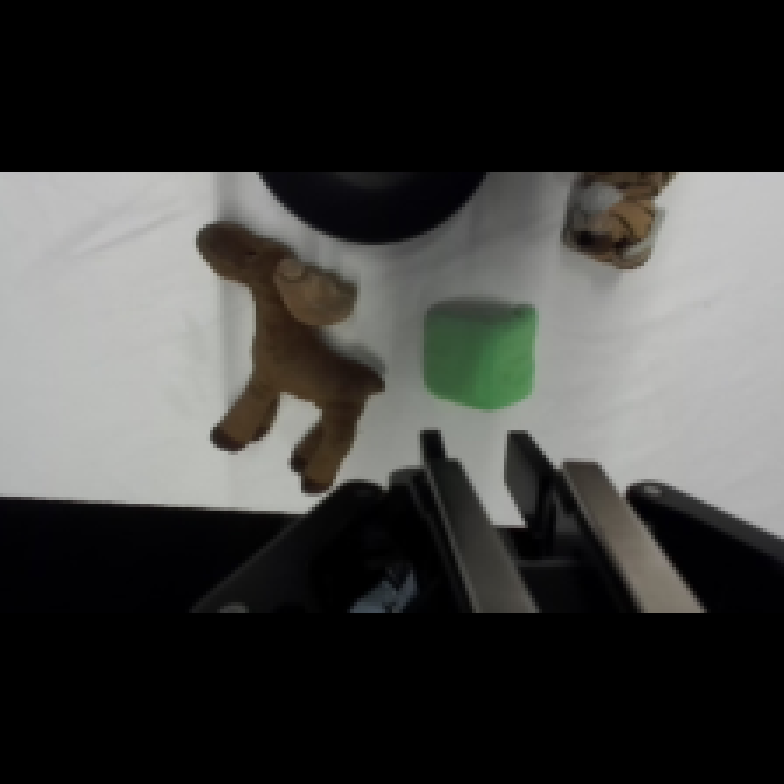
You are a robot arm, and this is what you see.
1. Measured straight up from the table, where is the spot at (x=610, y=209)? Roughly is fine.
2 in
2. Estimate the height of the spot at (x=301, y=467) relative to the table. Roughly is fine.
1 in
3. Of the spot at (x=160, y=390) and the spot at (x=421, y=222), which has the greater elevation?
the spot at (x=421, y=222)
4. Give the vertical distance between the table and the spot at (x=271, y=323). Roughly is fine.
2 in
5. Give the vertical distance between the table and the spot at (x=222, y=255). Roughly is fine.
2 in
